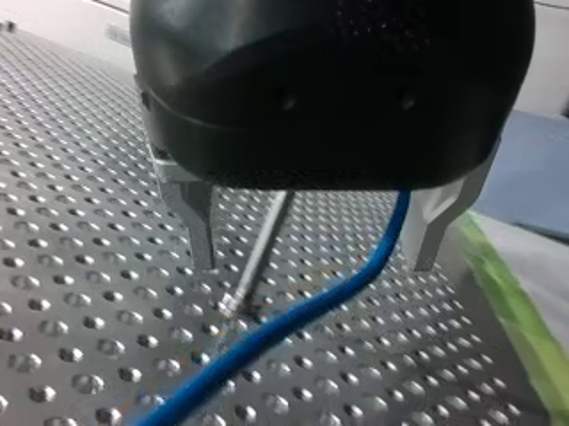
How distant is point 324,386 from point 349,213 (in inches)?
9.37

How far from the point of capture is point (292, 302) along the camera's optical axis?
259 mm

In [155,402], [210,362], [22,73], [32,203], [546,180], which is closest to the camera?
[155,402]

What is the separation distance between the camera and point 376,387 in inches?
8.60

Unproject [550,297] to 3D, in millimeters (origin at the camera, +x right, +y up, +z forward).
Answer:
(213, -68, 439)

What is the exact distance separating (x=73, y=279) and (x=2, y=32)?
50.1 centimetres

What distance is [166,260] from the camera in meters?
0.25

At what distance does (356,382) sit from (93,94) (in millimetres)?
378

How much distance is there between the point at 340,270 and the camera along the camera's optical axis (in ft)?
1.04

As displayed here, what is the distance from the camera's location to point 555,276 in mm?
514

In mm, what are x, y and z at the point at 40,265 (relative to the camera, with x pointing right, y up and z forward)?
(-96, -21, 210)

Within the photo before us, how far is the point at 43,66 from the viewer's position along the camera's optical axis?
0.52m

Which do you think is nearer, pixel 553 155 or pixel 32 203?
pixel 32 203

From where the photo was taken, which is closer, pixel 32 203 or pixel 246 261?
pixel 32 203

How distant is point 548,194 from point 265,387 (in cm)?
72.3

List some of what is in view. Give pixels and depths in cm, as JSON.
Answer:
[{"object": "thin metal post", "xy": [260, 254], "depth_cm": 23.0}]

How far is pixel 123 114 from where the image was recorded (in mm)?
463

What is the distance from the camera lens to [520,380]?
272 mm
